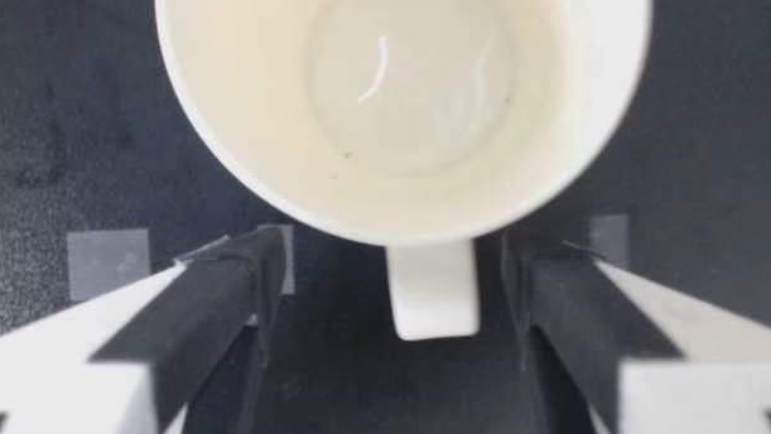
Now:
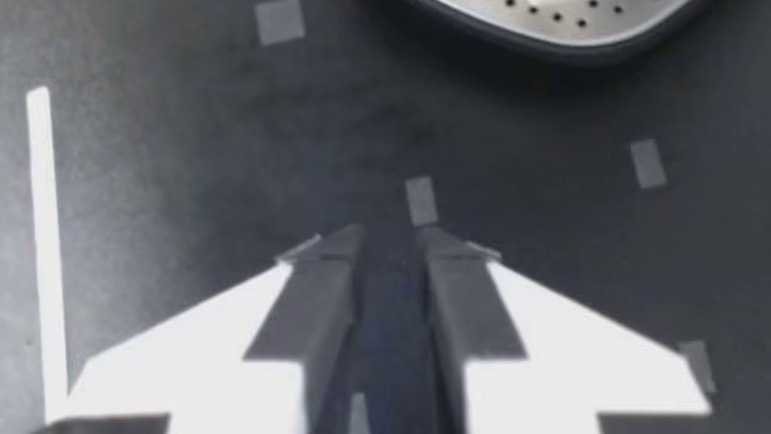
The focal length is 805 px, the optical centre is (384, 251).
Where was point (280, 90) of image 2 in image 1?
out of view
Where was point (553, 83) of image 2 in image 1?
out of view
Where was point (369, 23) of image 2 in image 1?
out of view
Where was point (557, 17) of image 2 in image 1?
out of view
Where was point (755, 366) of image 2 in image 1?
[686, 262]
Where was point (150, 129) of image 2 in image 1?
out of view
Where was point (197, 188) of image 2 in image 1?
out of view
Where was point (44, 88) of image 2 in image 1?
out of view
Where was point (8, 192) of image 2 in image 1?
out of view
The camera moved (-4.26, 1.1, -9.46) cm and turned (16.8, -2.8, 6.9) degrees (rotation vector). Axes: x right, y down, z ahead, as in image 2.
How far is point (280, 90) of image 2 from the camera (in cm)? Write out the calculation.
Same point in image 1: out of view, so can't triangulate
Depth by eye ≈ 33.4 cm
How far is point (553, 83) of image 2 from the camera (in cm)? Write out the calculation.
Same point in image 1: out of view, so can't triangulate
Depth by eye ≈ 32.4 cm
